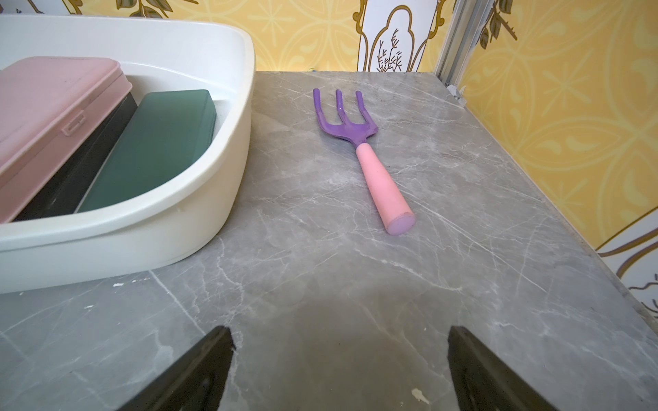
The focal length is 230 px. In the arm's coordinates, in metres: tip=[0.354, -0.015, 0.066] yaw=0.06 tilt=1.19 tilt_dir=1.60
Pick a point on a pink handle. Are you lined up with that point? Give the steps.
Pink handle: at (396, 214)
Where the gripper would land, going straight down: (327, 368)
Gap right in the picture ≈ 0.053 m
Gap up in the picture ≈ 0.096 m
Picture right, in the arm's axes = (cos(yaw), sin(yaw)) = (cos(0.06), sin(0.06)) = (0.998, 0.060)
Picture up, in the arm's axes = (-sin(yaw), cos(yaw)) = (-0.060, 0.998)
Move = gap right × picture right + gap up × picture up = 0.053 × (0.998, 0.060) + 0.096 × (-0.060, 0.998) = (0.047, 0.099) m
New position = tip + move = (0.354, -0.015) + (0.047, 0.099) = (0.401, 0.084) m
Length of the move = √(0.047² + 0.099²) = 0.110 m
Lined up (within 0.02 m)? 0.110 ≥ 0.02, so no
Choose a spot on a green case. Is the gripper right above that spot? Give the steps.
Green case: at (165, 137)
Where the gripper would land, going straight down: (327, 368)
Gap right in the picture ≈ -0.159 m
Gap up in the picture ≈ 0.164 m
Picture right, in the arm's axes = (cos(yaw), sin(yaw)) = (cos(0.06), sin(0.06)) = (0.998, 0.060)
Picture up, in the arm's axes = (-sin(yaw), cos(yaw)) = (-0.060, 0.998)
Move = gap right × picture right + gap up × picture up = -0.159 × (0.998, 0.060) + 0.164 × (-0.060, 0.998) = (-0.169, 0.154) m
New position = tip + move = (0.354, -0.015) + (-0.169, 0.154) = (0.185, 0.139) m
Length of the move = √((-0.169)² + 0.154²) = 0.229 m
Lined up (within 0.02 m)? 0.229 ≥ 0.02, so no
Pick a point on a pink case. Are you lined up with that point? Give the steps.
Pink case: at (60, 95)
Where the gripper would land, going straight down: (327, 368)
Gap right in the picture ≈ -0.235 m
Gap up in the picture ≈ 0.170 m
Picture right, in the arm's axes = (cos(yaw), sin(yaw)) = (cos(0.06), sin(0.06)) = (0.998, 0.060)
Picture up, in the arm's axes = (-sin(yaw), cos(yaw)) = (-0.060, 0.998)
Move = gap right × picture right + gap up × picture up = -0.235 × (0.998, 0.060) + 0.170 × (-0.060, 0.998) = (-0.245, 0.156) m
New position = tip + move = (0.354, -0.015) + (-0.245, 0.156) = (0.109, 0.141) m
Length of the move = √((-0.245)² + 0.156²) = 0.290 m
Lined up (within 0.02 m)? 0.290 ≥ 0.02, so no
